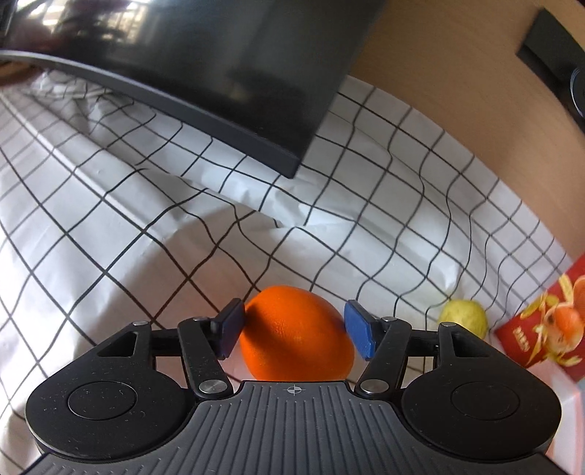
Give the depth of the dark monitor seen at 176,66 relative to the camera.
17.1 centimetres.
Please estimate how far the large orange seen at 296,333 lies from the dark monitor seen at 176,66.
21.2 centimetres.
Which is the closer of the two, point 247,94 or the large orange seen at 296,333?
The large orange seen at 296,333.
